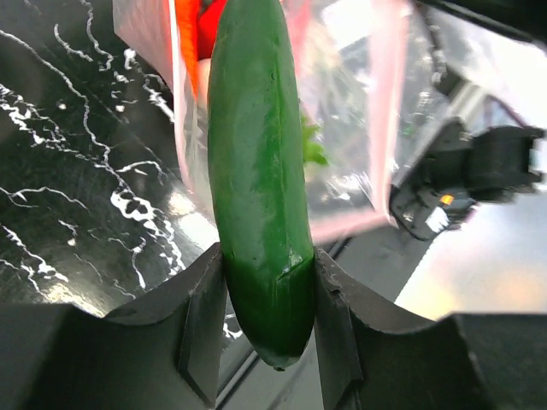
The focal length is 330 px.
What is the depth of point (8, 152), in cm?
28.9
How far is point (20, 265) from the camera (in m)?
0.292
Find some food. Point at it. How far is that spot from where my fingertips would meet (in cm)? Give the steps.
Where the fingertips would meet: pixel (270, 251), depth: about 14.9 cm
Food: pixel (255, 125), depth: about 11.2 cm
Forward = object depth - fingertip depth = 11.2 - 14.9 = -3.7 cm
Right of the fingertips: about -0.5 cm
Down from the fingertips: about -4.7 cm
Straight-line distance = sqrt(forward^2 + right^2 + down^2) = sqrt((-3.7)^2 + (-0.5)^2 + (-4.7)^2) = 6.0 cm
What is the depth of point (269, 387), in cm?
39.2
